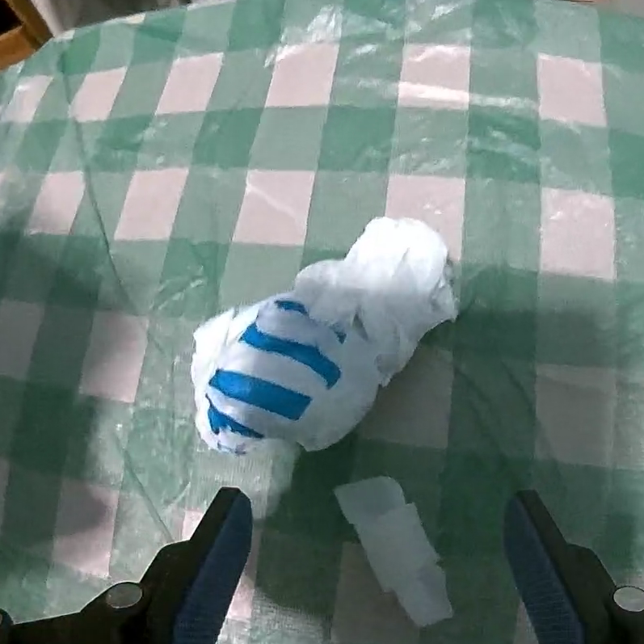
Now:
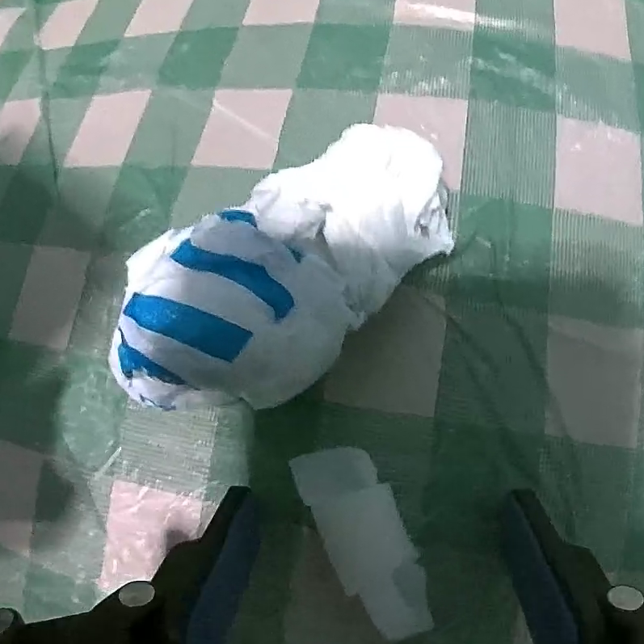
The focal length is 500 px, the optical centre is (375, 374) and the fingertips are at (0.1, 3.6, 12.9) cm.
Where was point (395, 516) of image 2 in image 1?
[419, 528]
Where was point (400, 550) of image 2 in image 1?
[424, 555]
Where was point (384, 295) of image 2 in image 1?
[405, 359]
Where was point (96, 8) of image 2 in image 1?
[124, 81]
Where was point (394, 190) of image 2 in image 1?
[411, 276]
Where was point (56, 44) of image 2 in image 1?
[90, 116]
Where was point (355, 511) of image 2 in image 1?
[389, 526]
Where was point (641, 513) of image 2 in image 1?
[616, 520]
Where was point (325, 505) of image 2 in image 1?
[365, 523]
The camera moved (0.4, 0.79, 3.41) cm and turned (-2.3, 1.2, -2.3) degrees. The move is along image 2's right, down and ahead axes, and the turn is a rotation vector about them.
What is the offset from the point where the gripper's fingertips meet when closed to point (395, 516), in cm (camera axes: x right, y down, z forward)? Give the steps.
Match in image 1: (419, 528)
Lens distortion: small
Without the rotation = (419, 528) rotated by (2.3, -1.2, 2.3) degrees = (402, 507)
Parallax in y = 507 - 516 = -9 px, too small to triangulate
Estimated depth ≈ 11.2 cm
Right of the camera = (x - centre x) * depth / focal length = (395 - 375) * 11.2 / 500 = 0.4 cm
Down from the camera = (y - centre y) * depth / focal length = (516 - 374) * 11.2 / 500 = 3.2 cm
Offset = (right, down, depth) - fingertips = (0.4, 3.2, 11.2) - (0.1, 3.6, 12.9) = (0.3, -0.4, -1.7) cm
Between the fingers? yes
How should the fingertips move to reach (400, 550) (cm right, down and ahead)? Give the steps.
Match in image 1: (424, 555)
Lens distortion: too large to triangulate
Estimated depth ≈ 10.9 cm
Right of the camera ≈ 0.6 cm
Down from the camera ≈ 4.0 cm
Offset = (right, down, depth) - fingertips = (0.6, 4.0, 10.9) - (0.1, 3.6, 12.9) = (0.5, 0.4, -2.0) cm
Between the fingers? yes
